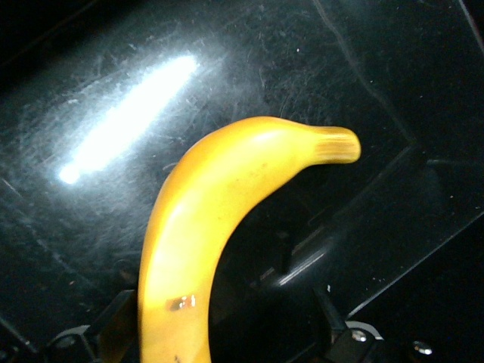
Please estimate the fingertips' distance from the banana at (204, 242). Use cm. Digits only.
5.2
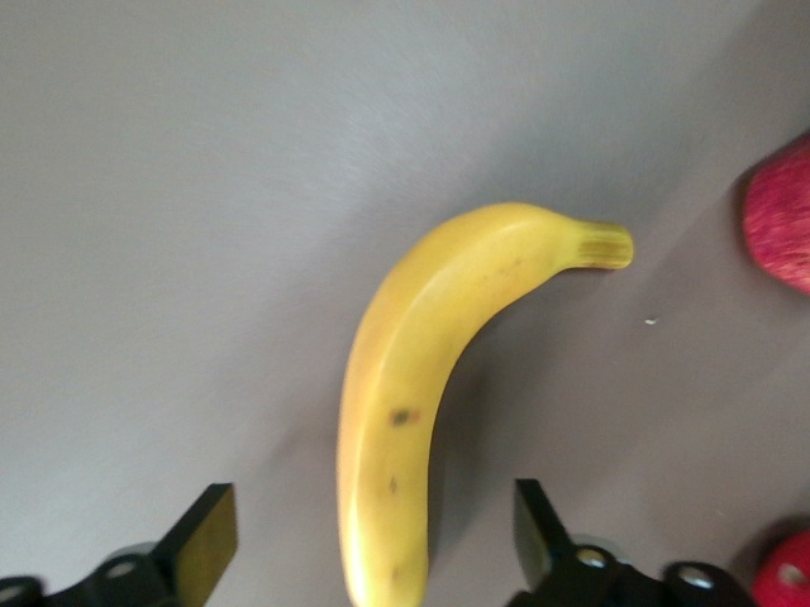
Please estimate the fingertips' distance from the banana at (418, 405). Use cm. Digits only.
3.3
